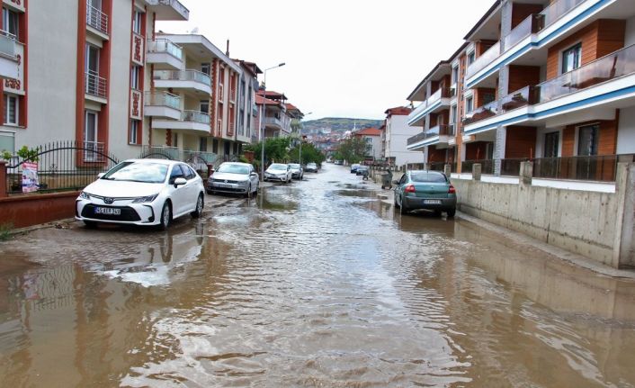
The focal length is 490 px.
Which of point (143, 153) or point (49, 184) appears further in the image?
point (143, 153)

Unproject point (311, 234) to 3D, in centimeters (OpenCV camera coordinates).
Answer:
(-13, 92, 1116)

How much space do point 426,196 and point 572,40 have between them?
29.4 feet

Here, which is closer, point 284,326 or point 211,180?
point 284,326

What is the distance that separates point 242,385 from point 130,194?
7497 millimetres

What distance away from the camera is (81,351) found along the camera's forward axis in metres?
4.01

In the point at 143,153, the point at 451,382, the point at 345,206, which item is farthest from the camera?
the point at 143,153

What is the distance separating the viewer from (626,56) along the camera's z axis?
13.9 m

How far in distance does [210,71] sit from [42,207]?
3159 centimetres

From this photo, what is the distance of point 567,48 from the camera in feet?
63.8

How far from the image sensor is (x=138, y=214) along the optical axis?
10008 millimetres

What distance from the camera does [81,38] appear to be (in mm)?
19922

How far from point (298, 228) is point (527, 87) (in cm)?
1365

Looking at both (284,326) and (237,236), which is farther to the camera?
(237,236)

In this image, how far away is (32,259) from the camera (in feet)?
23.9

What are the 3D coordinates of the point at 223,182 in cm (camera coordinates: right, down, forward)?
(-411, -51, 2155)

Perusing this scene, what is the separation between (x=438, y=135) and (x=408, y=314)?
117 feet

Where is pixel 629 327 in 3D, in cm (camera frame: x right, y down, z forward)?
(336, 144, 532)

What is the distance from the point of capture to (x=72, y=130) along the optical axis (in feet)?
65.6

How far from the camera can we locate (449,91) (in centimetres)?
3891

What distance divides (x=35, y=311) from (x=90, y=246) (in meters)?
3.75

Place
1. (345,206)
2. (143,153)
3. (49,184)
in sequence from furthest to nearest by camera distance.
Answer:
(143,153) → (345,206) → (49,184)

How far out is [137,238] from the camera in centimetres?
967
